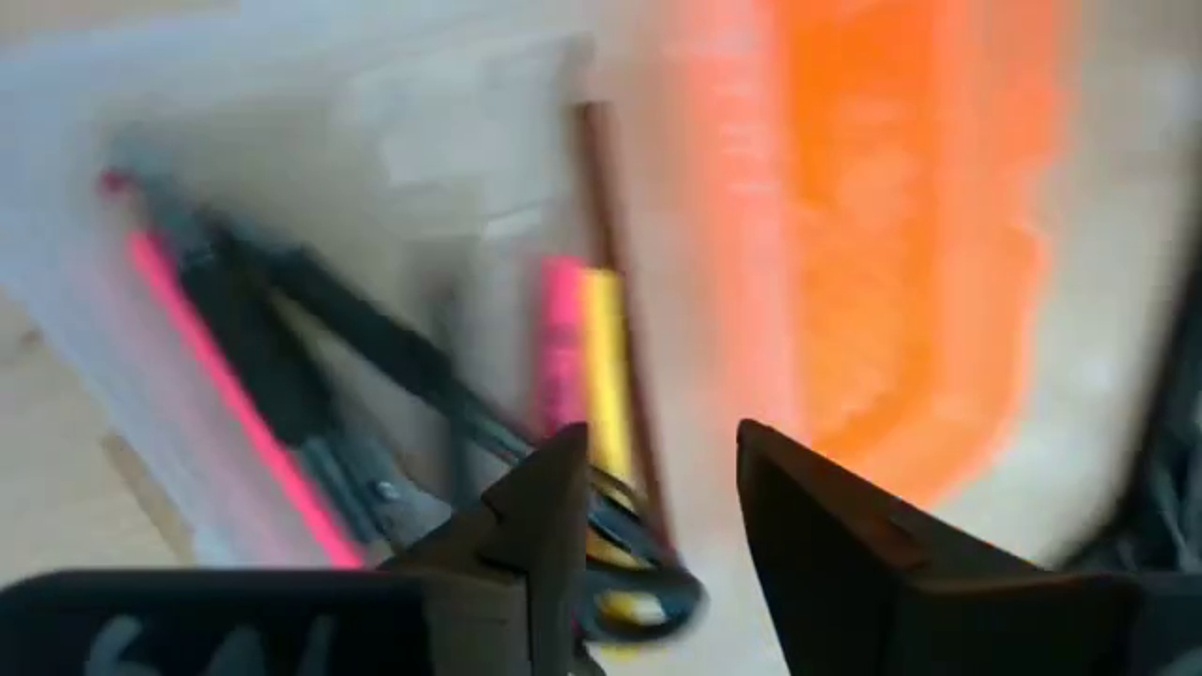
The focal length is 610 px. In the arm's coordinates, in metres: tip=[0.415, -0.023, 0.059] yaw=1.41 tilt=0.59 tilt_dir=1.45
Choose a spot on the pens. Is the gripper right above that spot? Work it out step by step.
Pens: pixel (598, 376)
Spot straight below the gripper: (515, 345)
Error right in the image ≈ 0.021 m
Error up in the image ≈ -0.012 m
Image right, in the arm's axes = (cos(yaw), sin(yaw)) = (cos(1.41), sin(1.41)) = (0.160, 0.987)
Image up, in the arm's axes = (-sin(yaw), cos(yaw)) = (-0.987, 0.160)
Move = error right * image right + error up * image up = 0.021 * (0.160, 0.987) + (-0.012) * (-0.987, 0.160) = (0.015, 0.019) m
New position = tip + move = (0.415, -0.023) + (0.015, 0.019) = (0.430, -0.004) m
Length of the move = sqrt(0.015^2 + 0.019^2) = 0.024 m
Lined up (within 0.02 m)? 0.024 >= 0.02, so no
